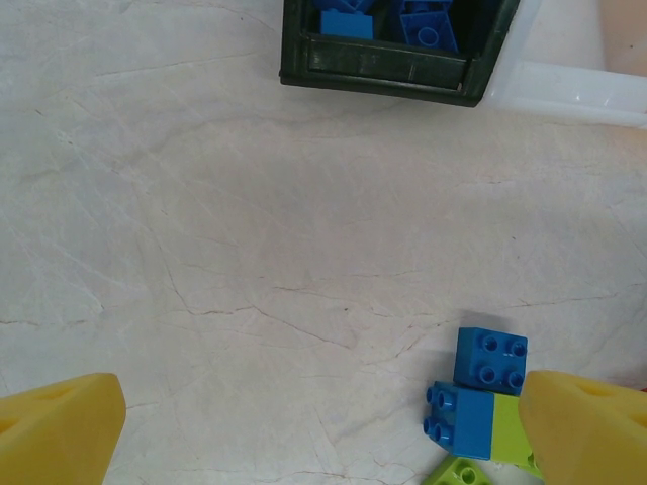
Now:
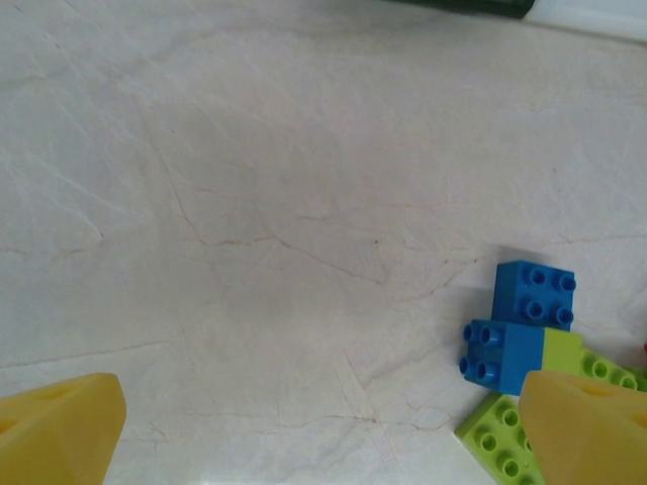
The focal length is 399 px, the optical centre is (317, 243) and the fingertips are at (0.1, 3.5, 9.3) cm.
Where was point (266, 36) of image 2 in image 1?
[248, 126]
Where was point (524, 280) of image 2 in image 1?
[478, 346]
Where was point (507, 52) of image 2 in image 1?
[468, 130]
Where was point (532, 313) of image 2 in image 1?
[485, 378]
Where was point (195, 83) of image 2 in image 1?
[186, 170]
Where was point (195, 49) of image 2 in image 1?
[187, 139]
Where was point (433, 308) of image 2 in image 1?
[398, 370]
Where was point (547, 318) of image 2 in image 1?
[500, 382]
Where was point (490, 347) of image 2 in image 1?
[446, 410]
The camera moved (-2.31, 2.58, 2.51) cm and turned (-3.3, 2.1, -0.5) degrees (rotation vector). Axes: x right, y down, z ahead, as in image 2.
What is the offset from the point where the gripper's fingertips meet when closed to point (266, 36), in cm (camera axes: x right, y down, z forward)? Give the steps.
Match in image 1: (248, 126)
Lens distortion: small
Corrected for the turn = (248, 126) rotated by (3.3, -2.1, 0.5) degrees = (233, 99)
Shift in y = 99 - 36 = 63 px
Pixels from centre = 99 - 243 = -144 px
Depth = (focal length · move down - pixels from centre · move ahead) / shift = (399 · 2.58 - (-144) · 2.51) / 63 = (1029.42 - (-361.44)) / 63 = 1390.86 / 63 = 22.1 cm
Right of the camera ≈ -2.9 cm
Down from the camera ≈ -11.6 cm
Offset = (right, down, depth) - fingertips = (-2.9, -11.6, 22.1) - (0.1, 3.5, 9.3) = (-3.0, -15.1, 12.8) cm
Would the fingertips close on that exact spot? no
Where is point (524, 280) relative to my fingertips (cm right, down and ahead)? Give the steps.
Match in image 1: (478, 346)
Lens distortion: small
Corrected for the turn = (478, 346) rotated by (3.3, -2.1, 0.5) degrees = (458, 322)
Shift in x = 458 - 524 = -66 px
Pixels from centre = 458 - 317 = 141 px
Depth = (focal length · move right - pixels from centre · move ahead) / shift = (399 · (-2.31) - 141 · 2.51) / (-66) = (-921.69 - 353.91) / (-66) = -1275.6 / (-66) = 19.3 cm
Right of the camera = (x - centre x) · depth / focal length = (524 - 317) · 19.3 / 399 = 10.0 cm
Down from the camera = (y - centre y) · depth / focal length = (280 - 243) · 19.3 / 399 = 1.8 cm
Offset = (right, down, depth) - fingertips = (10.0, 1.8, 19.3) - (0.1, 3.5, 9.3) = (9.9, -1.7, 10.0) cm
Would the fingertips close on that exact spot? no
